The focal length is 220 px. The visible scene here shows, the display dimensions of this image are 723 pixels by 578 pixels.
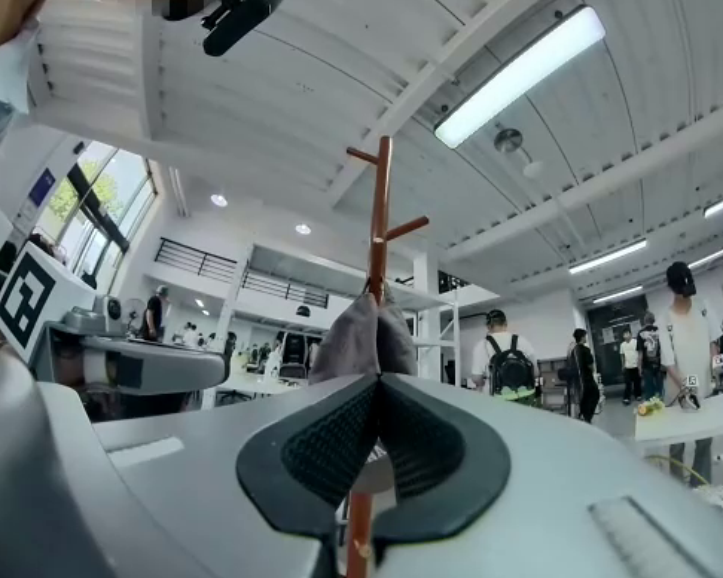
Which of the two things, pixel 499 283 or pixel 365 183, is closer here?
pixel 365 183

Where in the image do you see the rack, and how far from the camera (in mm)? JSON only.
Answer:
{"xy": [381, 217], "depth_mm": 413}

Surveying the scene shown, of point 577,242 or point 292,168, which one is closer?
point 292,168

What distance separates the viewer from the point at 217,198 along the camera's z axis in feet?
19.77

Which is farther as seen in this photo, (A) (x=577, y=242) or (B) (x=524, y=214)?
(A) (x=577, y=242)

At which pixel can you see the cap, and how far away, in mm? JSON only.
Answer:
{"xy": [362, 335], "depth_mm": 267}

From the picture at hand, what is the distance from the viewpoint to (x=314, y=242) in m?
5.87

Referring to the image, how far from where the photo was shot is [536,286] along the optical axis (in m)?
3.77

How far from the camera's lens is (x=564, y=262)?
314.8 cm

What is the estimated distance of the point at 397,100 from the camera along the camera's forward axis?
4.200ft

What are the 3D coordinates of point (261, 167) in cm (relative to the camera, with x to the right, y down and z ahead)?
(-109.0, -127.3, 209.5)

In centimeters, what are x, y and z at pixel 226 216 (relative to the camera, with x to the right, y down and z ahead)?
(-465.7, -240.7, 689.8)

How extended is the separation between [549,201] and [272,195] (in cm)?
310.3

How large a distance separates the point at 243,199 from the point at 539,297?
836.1 cm

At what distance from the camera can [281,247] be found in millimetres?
1498

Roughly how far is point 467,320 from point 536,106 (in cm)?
547.3

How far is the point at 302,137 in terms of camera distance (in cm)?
173.8

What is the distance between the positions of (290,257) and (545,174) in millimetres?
2516

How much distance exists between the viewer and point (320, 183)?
2.30 m
